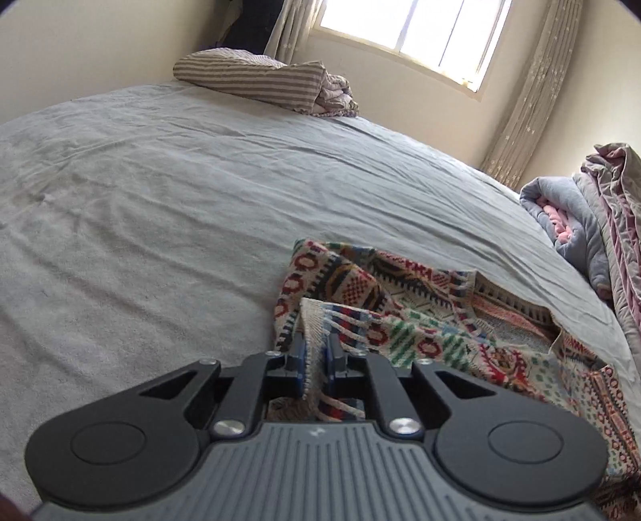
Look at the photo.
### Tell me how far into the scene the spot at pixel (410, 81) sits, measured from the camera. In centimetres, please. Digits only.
178.8

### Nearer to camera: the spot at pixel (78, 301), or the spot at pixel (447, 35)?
spot at pixel (78, 301)

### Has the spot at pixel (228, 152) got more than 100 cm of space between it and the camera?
no

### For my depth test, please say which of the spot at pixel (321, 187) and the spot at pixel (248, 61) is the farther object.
spot at pixel (248, 61)

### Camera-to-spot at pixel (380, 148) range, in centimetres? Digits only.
75.9

